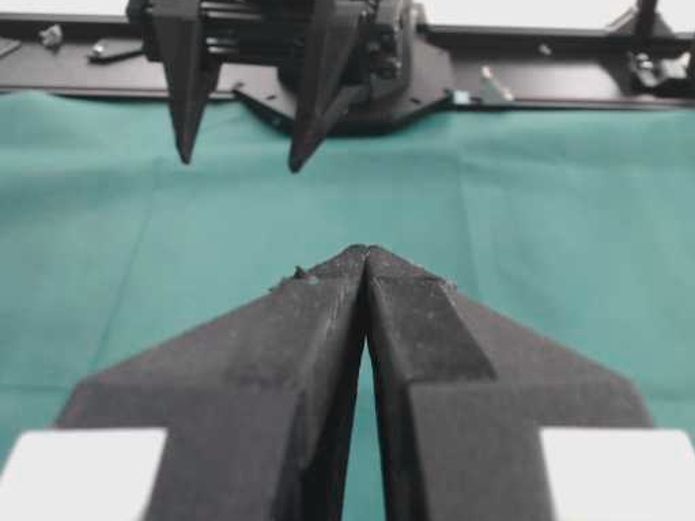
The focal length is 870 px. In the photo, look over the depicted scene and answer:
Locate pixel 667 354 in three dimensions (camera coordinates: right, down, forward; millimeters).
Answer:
(182, 53, 492)

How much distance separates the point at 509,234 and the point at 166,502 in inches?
20.50

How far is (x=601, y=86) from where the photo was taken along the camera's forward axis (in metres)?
0.73

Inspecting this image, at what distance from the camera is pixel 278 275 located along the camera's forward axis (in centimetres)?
52.5

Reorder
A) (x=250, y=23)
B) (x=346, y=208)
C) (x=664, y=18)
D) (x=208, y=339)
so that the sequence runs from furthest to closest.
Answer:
1. (x=664, y=18)
2. (x=346, y=208)
3. (x=250, y=23)
4. (x=208, y=339)

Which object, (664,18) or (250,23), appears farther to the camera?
(664,18)

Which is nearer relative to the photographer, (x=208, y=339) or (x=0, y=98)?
(x=208, y=339)

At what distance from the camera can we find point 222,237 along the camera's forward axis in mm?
550

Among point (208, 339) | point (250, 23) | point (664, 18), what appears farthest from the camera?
point (664, 18)

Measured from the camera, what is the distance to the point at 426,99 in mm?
667

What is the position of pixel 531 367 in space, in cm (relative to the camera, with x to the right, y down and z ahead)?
(1.4, 0.8, 6.8)

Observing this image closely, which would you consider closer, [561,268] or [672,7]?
[561,268]

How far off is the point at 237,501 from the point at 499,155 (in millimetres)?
593

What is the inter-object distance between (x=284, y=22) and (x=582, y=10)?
541mm

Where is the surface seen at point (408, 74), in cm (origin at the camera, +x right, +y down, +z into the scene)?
(4.9, -15.0, 69.1)

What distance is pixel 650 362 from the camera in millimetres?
487

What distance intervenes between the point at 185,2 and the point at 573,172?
32.9 centimetres

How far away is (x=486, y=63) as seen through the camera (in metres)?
0.76

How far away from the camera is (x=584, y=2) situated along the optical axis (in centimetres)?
88.4

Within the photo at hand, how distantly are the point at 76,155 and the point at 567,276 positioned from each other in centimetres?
34.5

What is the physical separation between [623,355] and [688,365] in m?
0.04

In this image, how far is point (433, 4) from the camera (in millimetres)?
874

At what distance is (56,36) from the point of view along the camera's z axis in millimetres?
743
